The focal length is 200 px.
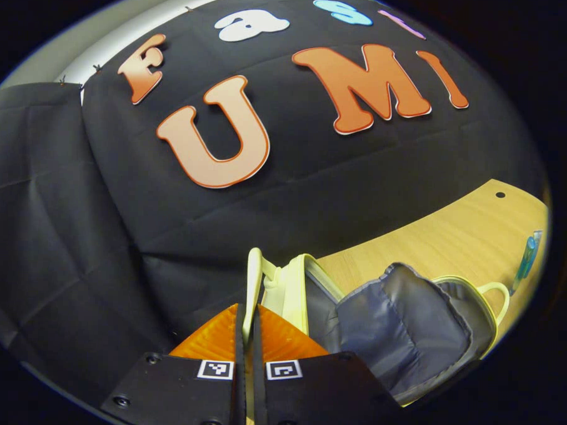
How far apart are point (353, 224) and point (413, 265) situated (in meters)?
0.26

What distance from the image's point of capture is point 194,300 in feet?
2.24

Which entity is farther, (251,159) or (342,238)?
(342,238)

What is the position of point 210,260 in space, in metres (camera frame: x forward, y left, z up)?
(0.687, 0.265, -0.206)

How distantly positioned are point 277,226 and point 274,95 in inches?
18.34

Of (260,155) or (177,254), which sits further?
(177,254)

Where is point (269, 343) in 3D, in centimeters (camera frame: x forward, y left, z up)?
(7.9, 0.3, -7.3)

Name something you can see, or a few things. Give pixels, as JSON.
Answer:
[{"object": "pale yellow suitcase", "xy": [410, 328]}, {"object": "wooden table", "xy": [448, 235]}]

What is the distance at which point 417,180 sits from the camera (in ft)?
2.00

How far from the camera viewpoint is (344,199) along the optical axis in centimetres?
62.6

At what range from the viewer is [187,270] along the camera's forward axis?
0.68m

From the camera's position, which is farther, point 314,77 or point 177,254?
point 177,254

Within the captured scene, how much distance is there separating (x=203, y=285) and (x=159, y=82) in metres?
0.92

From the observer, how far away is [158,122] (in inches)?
20.19

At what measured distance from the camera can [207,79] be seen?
0.46 meters

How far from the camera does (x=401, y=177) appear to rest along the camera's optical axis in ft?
1.98

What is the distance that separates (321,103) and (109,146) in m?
0.78

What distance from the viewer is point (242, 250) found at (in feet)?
2.23
